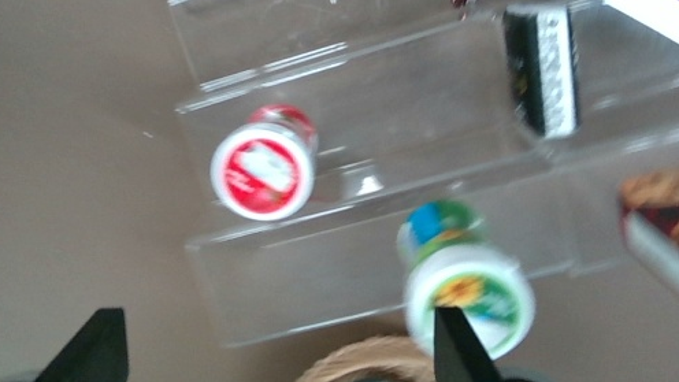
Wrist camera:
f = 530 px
Q: I need to line up with the green gum at <466, 295>. How far sideways? Use meters.
A: Should be 0.079 metres right.
Q: I need to line up with the red-and-white bottle at <263, 166>. How far sideways? Use meters.
A: Should be 0.020 metres left.
Q: In this wrist-cam shot, should you move up or down to point straight at the red-and-white bottle at <263, 166>?
A: In the picture, up.
Q: How far is the red-and-white bottle at <263, 166> from where the picture was taken? Use meters.
A: About 0.297 metres.
Q: How far ahead of the fingertips is the green gum at <466, 295>, measured along the gripper's pointing direction? Use meters.
A: I'd say 0.084 metres.
